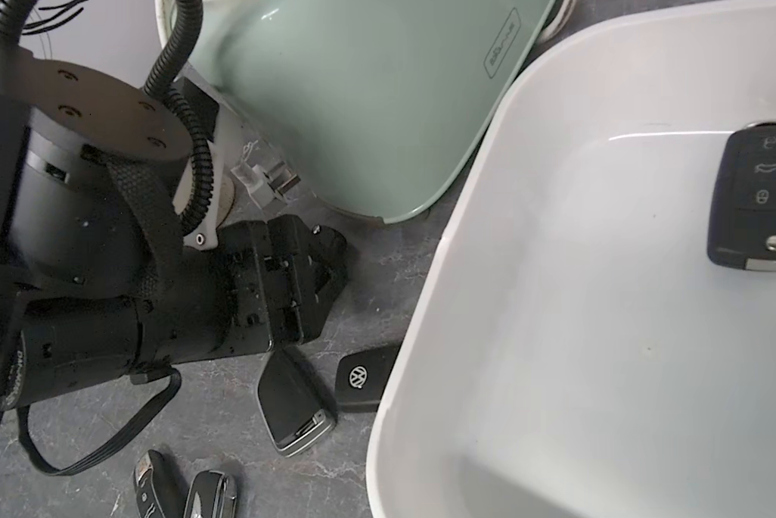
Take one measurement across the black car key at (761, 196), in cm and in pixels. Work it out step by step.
True size ~ 6.7 cm
Opposite edges: (751, 269), (773, 122)
Apparent size = sqrt((773 - 751)**2 + (269 - 122)**2) = 149 px
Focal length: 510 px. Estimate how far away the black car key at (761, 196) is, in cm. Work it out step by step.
Depth = focal length * true size / apparent size = 510 * 6.7 / 149 = 22.9 cm
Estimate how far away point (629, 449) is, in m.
0.219
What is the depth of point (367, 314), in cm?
33.5
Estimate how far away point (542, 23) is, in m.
0.318
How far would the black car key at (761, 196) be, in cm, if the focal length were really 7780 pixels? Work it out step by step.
Depth = focal length * true size / apparent size = 7780 * 6.7 / 149 = 349.8 cm
